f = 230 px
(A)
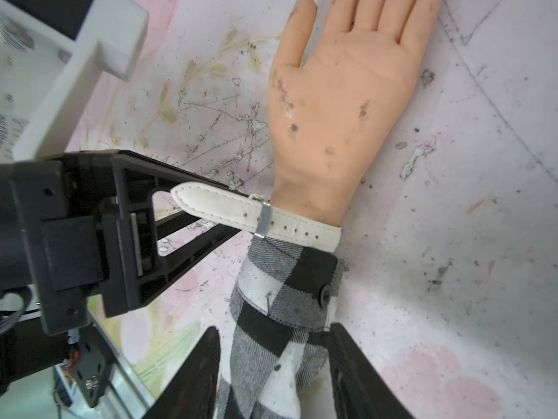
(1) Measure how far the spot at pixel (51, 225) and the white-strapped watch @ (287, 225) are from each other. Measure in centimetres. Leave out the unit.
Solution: 9.6
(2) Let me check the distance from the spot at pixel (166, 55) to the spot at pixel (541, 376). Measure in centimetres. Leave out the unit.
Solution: 38.7
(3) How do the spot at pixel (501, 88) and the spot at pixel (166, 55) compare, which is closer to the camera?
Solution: spot at pixel (501, 88)
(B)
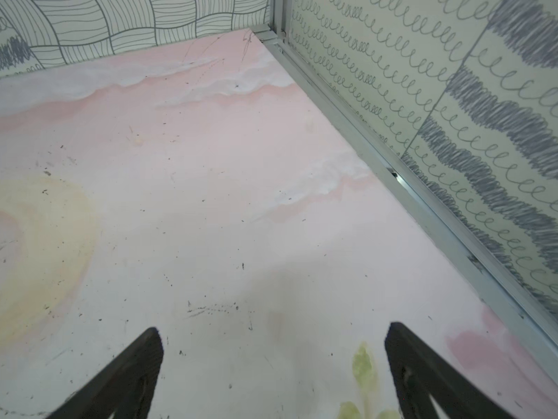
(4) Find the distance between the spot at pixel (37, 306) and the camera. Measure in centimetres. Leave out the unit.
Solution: 17.1
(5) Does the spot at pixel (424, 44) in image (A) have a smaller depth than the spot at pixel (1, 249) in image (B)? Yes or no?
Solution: yes
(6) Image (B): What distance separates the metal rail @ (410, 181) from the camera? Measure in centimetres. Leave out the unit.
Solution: 29.7
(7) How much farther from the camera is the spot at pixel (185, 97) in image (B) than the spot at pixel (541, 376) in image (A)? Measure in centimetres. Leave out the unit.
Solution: 18.2
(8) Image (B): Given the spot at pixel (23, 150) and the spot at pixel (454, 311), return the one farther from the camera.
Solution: spot at pixel (23, 150)
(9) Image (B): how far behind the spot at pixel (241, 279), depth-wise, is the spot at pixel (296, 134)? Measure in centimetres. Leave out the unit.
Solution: 8.8
